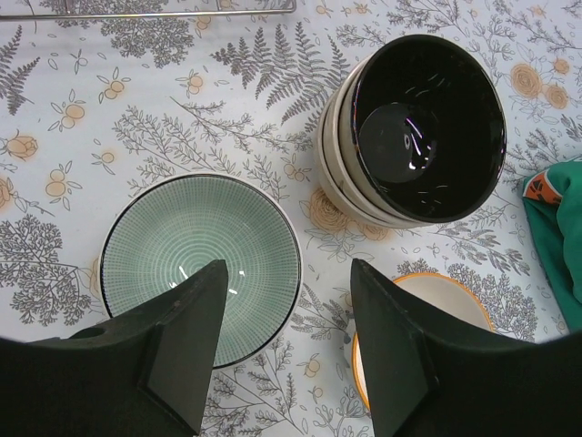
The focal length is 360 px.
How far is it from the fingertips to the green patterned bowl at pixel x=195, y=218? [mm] approximately 113 mm
